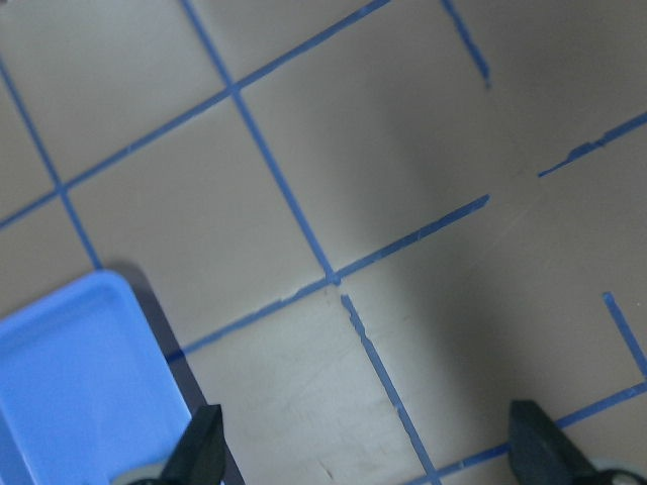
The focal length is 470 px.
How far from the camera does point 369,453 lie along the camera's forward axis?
51.4 centimetres

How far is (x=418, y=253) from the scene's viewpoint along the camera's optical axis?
19.58 inches

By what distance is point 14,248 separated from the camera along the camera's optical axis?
1.833ft

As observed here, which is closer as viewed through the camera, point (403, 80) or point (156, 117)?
point (403, 80)

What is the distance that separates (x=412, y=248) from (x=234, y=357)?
23.5 cm

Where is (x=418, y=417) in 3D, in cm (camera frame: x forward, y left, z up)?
(50.5, -9.7, -19.0)

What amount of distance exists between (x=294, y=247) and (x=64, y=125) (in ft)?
1.011

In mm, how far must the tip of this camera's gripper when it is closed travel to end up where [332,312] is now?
353

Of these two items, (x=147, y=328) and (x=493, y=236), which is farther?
(x=147, y=328)

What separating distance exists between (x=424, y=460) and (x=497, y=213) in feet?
0.906

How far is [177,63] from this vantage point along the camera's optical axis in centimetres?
52.5

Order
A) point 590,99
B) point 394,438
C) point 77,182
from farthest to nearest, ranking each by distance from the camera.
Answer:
1. point 77,182
2. point 394,438
3. point 590,99

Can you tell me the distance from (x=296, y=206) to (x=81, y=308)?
0.284 meters

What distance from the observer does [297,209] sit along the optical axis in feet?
1.682

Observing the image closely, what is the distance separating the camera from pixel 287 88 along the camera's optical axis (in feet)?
1.671

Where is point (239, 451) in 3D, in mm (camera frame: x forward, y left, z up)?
(534, 102, -239)

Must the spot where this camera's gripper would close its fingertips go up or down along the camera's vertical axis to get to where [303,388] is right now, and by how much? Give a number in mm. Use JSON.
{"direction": "down", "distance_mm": 105}

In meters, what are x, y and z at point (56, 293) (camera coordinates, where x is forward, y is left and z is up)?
(0.548, 0.319, -0.061)

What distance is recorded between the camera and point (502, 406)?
1.614 feet

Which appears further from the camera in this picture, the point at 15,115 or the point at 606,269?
the point at 15,115

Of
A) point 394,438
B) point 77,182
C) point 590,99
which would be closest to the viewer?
point 590,99

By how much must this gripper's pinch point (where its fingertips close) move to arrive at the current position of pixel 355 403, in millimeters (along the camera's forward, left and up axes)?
(353, -18, -120)

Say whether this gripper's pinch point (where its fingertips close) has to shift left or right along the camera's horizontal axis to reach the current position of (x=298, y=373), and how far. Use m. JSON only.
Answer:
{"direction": "left", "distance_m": 0.045}

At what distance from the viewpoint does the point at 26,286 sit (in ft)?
1.833

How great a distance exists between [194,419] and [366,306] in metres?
0.382

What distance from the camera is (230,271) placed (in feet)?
1.724

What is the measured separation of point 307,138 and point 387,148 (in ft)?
0.285
